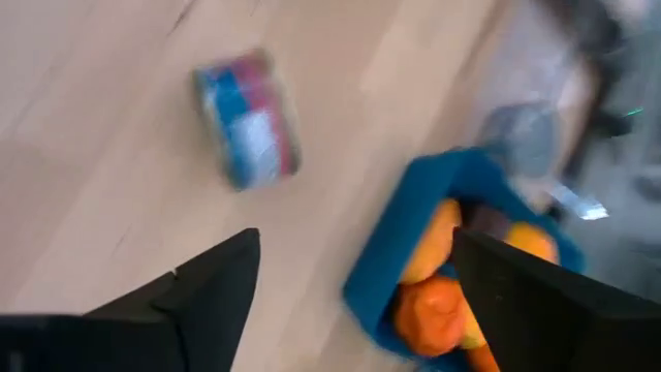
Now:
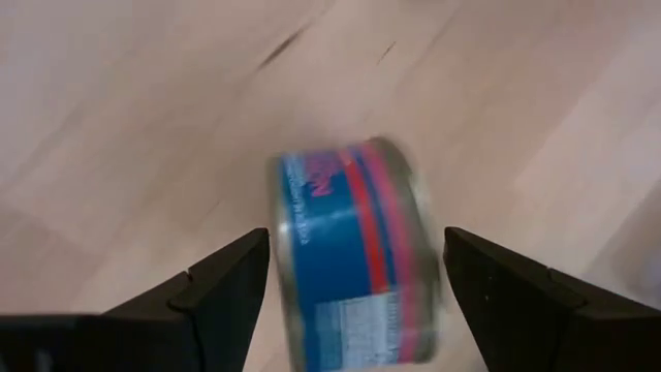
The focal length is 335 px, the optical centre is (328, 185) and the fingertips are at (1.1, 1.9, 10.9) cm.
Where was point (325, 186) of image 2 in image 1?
[227, 77]
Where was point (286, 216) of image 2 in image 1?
[210, 91]
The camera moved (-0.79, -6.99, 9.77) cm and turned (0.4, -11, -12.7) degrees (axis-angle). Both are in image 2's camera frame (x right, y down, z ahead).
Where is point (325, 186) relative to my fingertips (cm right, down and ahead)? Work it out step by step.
Same point in image 1: (227, 77)
Lens distortion: small
Corrected for the turn = (227, 77) rotated by (-0.4, 11, 12.7) degrees = (318, 71)
Parallax in y = 71 - 186 = -115 px
Pixels from centre = 71 - 185 = -114 px
Depth = (focal length * move down - pixels from centre * move ahead) / parallax = (335 * (-6.99) - (-114) * 9.77) / (-115) = (-2341.65 - (-1113.78)) / (-115) = -1227.87 / (-115) = 10.7 cm
Right of the camera = (x - centre x) * depth / focal length = (325 - 328) * 10.7 / 335 = -0.1 cm
Down from the camera = (y - centre y) * depth / focal length = (186 - 185) * 10.7 / 335 = 0.0 cm
Offset = (right, down, depth) - fingertips = (-0.1, 0.0, 10.7) - (1.1, 1.9, 10.9) = (-1.2, -1.9, -0.2) cm
Between the fingers? maybe
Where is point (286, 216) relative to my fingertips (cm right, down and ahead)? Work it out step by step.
Same point in image 1: (210, 91)
Lens distortion: small
Corrected for the turn = (210, 91) rotated by (-0.4, 11, 12.7) degrees = (300, 82)
Parallax in y = 82 - 216 = -134 px
Pixels from centre = 82 - 185 = -103 px
Depth = (focal length * move down - pixels from centre * move ahead) / parallax = (335 * (-6.99) - (-103) * 9.77) / (-134) = (-2341.65 - (-1006.31)) / (-134) = -1335.34 / (-134) = 10.0 cm
Right of the camera = (x - centre x) * depth / focal length = (286 - 328) * 10.0 / 335 = -1.3 cm
Down from the camera = (y - centre y) * depth / focal length = (216 - 185) * 10.0 / 335 = 0.9 cm
Offset = (right, down, depth) - fingertips = (-1.3, 0.9, 10.0) - (1.1, 1.9, 10.9) = (-2.4, -1.0, -0.9) cm
Between the fingers? maybe
